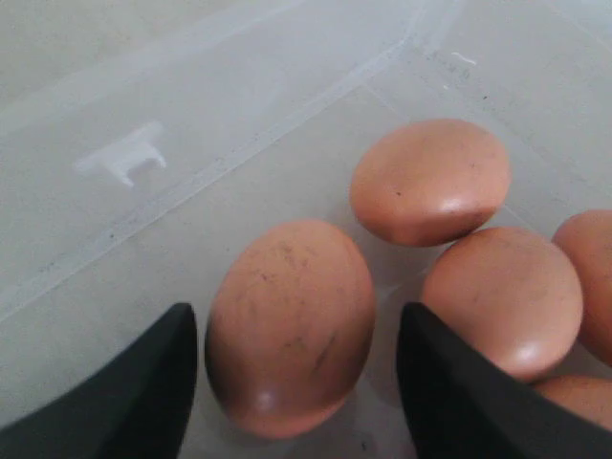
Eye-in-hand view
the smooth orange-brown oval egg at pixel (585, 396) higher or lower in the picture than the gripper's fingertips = lower
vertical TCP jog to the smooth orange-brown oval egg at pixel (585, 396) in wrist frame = down: 12mm
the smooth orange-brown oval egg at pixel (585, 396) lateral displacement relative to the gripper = right: 69mm
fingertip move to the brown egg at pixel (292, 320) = left: 2mm, up: 13mm, back: 14mm
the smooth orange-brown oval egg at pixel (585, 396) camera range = 117mm
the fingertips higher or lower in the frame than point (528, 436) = higher
